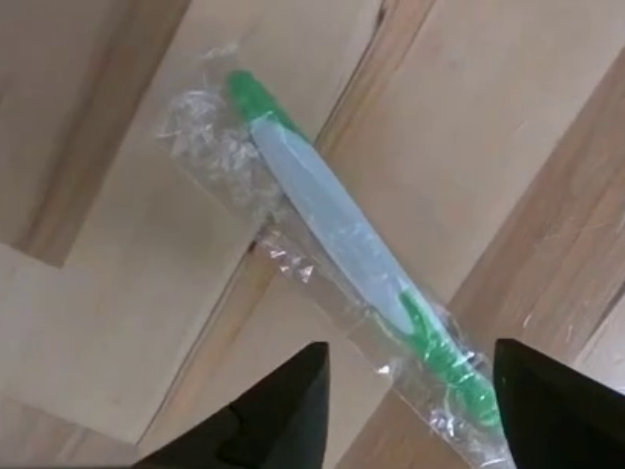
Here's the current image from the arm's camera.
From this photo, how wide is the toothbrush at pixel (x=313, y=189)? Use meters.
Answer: 0.012 meters
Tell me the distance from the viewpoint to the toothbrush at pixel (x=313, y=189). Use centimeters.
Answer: 11.2 centimeters
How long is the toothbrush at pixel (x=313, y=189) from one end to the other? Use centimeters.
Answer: 11.7 centimeters
